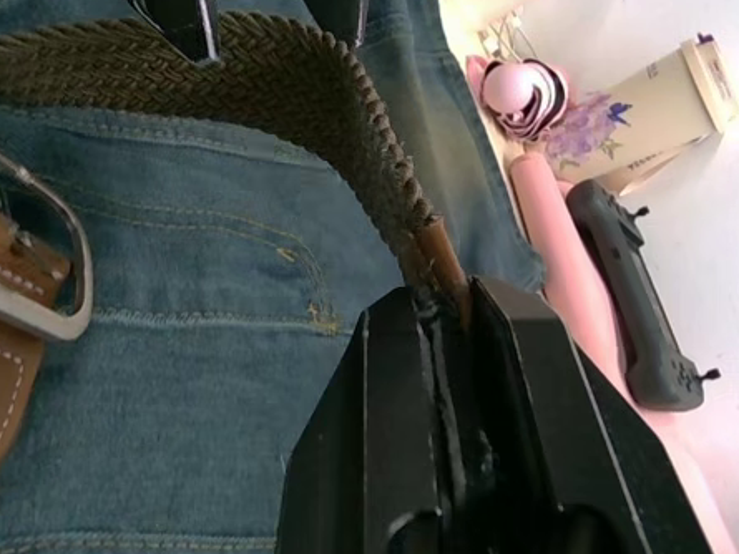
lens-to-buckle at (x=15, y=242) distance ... 14.9 cm
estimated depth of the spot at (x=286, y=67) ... 12.8 cm
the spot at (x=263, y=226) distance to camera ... 25.5 cm
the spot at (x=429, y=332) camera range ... 7.8 cm
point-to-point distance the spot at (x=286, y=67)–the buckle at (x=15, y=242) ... 7.4 cm
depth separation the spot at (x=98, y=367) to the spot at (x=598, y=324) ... 34.2 cm
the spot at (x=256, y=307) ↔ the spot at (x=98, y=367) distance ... 6.6 cm
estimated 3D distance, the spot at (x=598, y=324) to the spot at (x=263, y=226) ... 35.6 cm
